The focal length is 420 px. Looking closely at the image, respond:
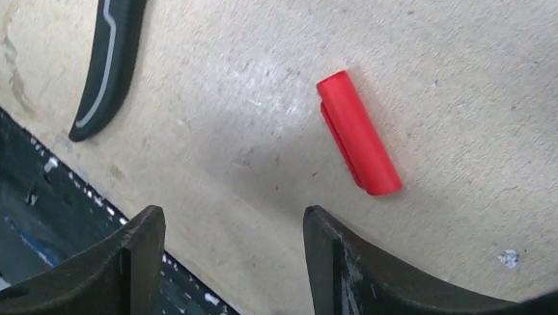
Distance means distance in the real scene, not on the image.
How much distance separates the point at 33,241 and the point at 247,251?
0.145 metres

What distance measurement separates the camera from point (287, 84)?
0.151 metres

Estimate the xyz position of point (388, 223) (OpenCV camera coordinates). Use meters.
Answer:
(0.038, 0.023, 0.151)

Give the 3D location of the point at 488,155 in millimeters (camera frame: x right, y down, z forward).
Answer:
(63, 0, 133)

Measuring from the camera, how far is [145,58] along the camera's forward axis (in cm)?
17.1

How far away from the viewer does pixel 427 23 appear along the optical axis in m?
0.129

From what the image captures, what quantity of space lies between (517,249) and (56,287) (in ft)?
0.432

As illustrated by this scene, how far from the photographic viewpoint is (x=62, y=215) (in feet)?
0.716

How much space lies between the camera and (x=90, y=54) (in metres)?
0.182

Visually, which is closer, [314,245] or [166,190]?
[314,245]

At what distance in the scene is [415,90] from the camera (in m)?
0.135

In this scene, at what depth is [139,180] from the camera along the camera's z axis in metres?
0.191

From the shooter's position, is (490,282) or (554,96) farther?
(490,282)

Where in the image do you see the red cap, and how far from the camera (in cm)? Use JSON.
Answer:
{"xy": [358, 133], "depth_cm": 13.8}

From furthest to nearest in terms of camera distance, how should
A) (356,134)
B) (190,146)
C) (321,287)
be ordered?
(190,146)
(356,134)
(321,287)

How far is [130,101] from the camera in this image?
180 millimetres

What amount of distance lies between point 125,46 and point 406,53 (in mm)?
106

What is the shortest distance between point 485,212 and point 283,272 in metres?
0.079
